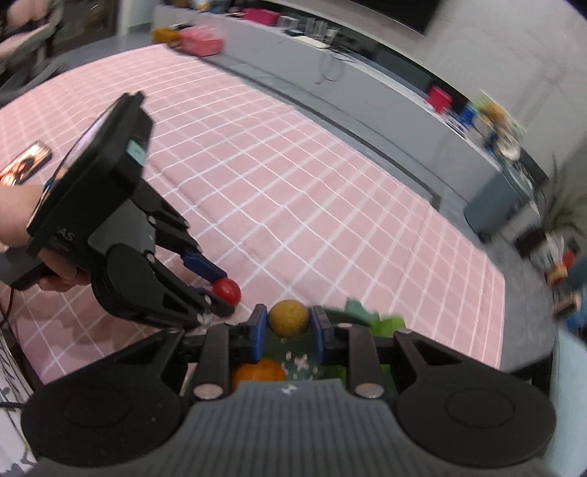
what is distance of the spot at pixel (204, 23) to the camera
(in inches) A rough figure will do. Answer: about 61in
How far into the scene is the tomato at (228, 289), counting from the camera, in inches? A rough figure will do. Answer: about 10in
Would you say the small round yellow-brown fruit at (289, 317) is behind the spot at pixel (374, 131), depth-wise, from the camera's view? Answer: no
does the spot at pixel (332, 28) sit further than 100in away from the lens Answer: no
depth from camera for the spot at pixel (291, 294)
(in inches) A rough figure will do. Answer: about 12in
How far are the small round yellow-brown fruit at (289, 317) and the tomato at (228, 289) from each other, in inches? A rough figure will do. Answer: about 5in
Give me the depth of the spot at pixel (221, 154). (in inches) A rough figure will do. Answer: about 16in
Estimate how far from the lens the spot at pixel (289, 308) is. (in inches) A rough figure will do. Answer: about 6in
